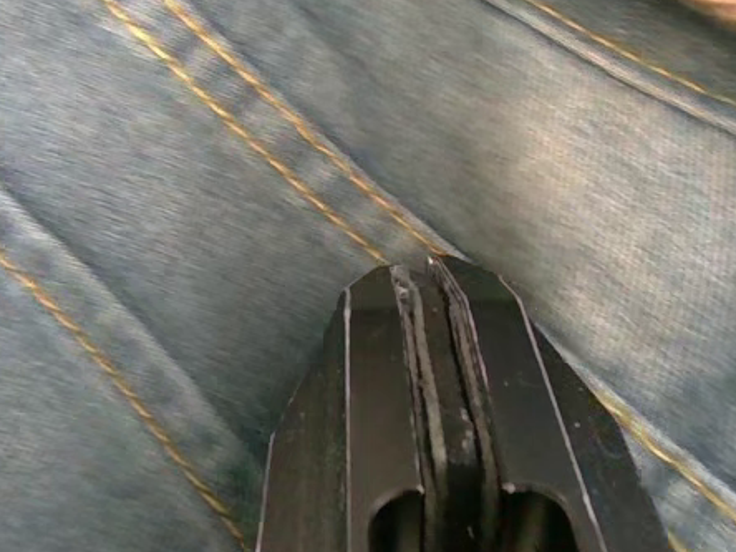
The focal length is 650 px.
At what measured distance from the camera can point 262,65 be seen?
10.0 centimetres

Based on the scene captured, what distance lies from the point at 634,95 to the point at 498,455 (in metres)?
0.059

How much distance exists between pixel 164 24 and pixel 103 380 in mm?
57

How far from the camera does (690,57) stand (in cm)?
9.4

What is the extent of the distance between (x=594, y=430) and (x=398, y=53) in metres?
0.067

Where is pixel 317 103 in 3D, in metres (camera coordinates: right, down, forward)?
(-0.008, -0.027, 0.100)

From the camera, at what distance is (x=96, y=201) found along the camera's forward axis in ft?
0.317

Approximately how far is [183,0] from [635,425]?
9.5 cm

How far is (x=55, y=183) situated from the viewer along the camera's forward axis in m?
0.097

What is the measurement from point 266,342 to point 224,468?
0.057ft

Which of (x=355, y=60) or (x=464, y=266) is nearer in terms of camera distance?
(x=464, y=266)

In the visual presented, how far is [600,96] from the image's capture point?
0.093 m

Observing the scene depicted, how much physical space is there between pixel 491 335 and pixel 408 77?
51 mm

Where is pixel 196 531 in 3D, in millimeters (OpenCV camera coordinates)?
(-22, 33, 87)

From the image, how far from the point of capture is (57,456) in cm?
9.1

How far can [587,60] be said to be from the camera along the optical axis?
0.310 ft

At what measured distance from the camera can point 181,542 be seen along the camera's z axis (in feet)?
0.285

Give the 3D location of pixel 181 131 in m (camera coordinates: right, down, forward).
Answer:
(-0.028, -0.022, 0.098)

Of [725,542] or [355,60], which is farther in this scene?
[355,60]

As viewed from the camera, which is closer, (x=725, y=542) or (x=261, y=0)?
(x=725, y=542)

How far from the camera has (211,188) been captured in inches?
3.82
